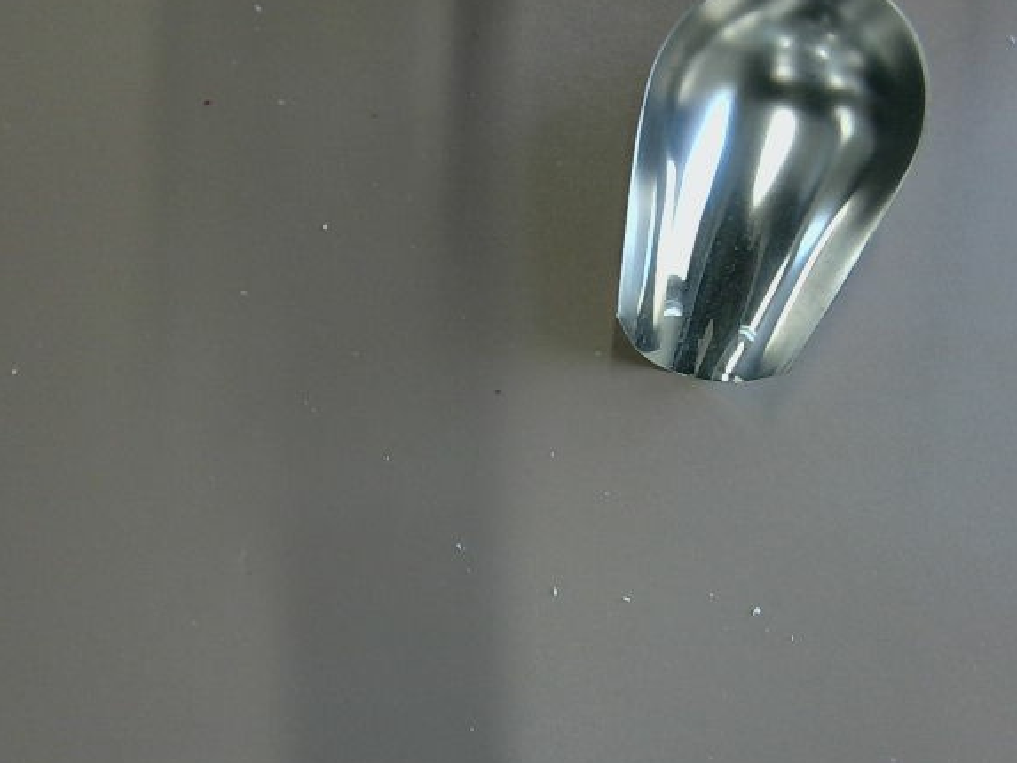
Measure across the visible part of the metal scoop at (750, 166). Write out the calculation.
Actual size ≈ 9.3 cm
Edges: (635, 141), (891, 198)
Size in the image = √((891 − 635)² + (198 − 141)²) = 262 px
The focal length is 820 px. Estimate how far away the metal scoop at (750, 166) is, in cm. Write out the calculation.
Depth = focal length × actual size / size in the image = 820 × 9.3 / 262 = 29.1 cm
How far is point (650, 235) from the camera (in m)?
0.303
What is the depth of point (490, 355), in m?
0.330
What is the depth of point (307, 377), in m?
0.334
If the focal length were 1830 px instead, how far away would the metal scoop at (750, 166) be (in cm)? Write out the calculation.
Depth = focal length × actual size / size in the image = 1830 × 9.3 / 262 = 65.0 cm
